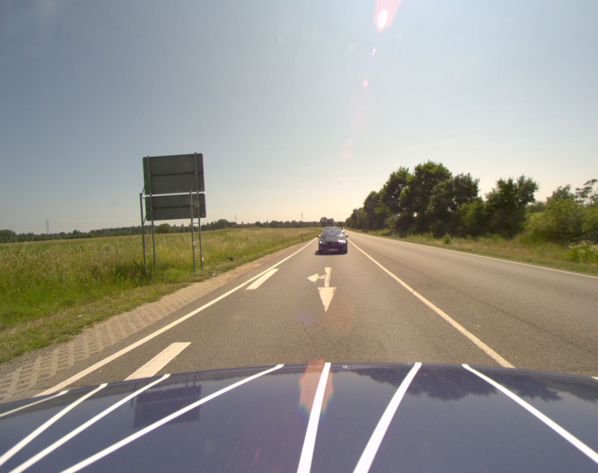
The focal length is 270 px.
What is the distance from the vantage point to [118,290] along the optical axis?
7876mm

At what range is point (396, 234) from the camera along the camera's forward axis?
37355mm

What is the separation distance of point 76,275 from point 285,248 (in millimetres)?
14938

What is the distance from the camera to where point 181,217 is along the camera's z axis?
10381mm

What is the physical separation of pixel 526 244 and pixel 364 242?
1296cm

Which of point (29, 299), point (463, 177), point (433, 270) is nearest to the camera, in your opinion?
point (29, 299)

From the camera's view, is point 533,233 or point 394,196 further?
point 394,196

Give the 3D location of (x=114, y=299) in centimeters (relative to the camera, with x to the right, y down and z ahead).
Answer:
(-433, 148, 699)

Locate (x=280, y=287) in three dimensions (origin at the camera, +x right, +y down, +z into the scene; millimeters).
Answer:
(-451, 1421, 7683)

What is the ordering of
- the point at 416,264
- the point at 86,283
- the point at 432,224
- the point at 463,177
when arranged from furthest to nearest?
1. the point at 432,224
2. the point at 463,177
3. the point at 416,264
4. the point at 86,283

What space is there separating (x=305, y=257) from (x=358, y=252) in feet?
11.6

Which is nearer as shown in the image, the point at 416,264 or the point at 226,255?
the point at 416,264

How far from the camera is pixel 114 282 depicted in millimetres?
8166

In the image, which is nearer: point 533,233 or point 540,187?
point 533,233

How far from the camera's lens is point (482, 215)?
20.2 metres

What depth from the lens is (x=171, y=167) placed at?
1037 centimetres

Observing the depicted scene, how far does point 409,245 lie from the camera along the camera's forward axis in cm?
1995

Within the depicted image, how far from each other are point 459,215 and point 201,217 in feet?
77.1

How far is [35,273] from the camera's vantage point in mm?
7588

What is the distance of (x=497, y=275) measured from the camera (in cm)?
784

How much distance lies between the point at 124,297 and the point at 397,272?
7.99 metres

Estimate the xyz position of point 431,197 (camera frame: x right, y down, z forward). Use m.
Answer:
(17.34, -5.10, 32.97)

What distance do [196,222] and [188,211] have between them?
0.52 metres
